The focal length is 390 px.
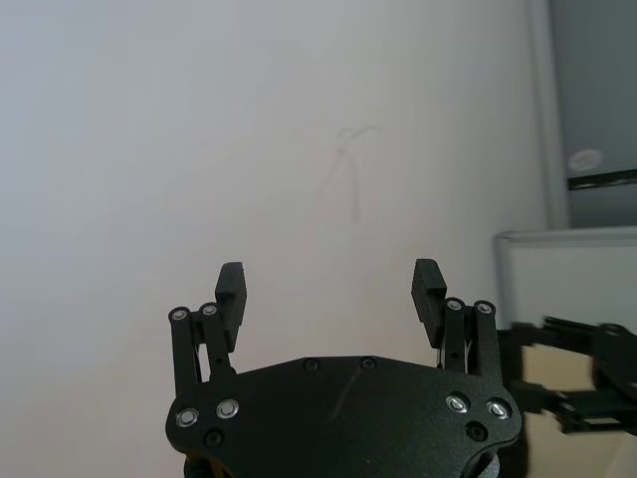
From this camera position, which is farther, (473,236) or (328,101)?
(473,236)

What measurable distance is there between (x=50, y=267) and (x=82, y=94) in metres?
0.164

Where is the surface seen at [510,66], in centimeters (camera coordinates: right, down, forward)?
(43.0, -39.9, 87.5)

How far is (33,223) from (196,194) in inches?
6.02

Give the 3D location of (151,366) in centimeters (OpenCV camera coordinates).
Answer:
(-17.1, 12.6, 40.0)

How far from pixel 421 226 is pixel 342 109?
24.3 cm

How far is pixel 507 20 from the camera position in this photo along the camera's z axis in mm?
872

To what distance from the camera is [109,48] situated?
38.0 cm

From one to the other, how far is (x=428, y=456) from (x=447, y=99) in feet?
2.460

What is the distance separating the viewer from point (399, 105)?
0.651 metres

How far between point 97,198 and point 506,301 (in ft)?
2.650

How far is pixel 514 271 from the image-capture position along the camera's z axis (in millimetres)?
847

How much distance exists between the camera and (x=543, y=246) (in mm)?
794

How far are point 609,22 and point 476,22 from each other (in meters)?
0.384

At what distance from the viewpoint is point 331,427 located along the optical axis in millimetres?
95

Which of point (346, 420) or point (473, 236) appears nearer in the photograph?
point (346, 420)

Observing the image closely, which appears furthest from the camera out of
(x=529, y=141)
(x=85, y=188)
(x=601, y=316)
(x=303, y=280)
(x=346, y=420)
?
(x=529, y=141)

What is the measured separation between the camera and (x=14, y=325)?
0.332 meters

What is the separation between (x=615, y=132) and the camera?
94.6 cm

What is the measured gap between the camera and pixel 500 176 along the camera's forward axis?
33.18 inches

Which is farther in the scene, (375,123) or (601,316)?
(601,316)

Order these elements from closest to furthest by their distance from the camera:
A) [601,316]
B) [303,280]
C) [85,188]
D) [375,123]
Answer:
[85,188] < [303,280] < [375,123] < [601,316]

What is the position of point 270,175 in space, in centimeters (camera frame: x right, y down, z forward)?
(-6.1, -8.5, 49.6)
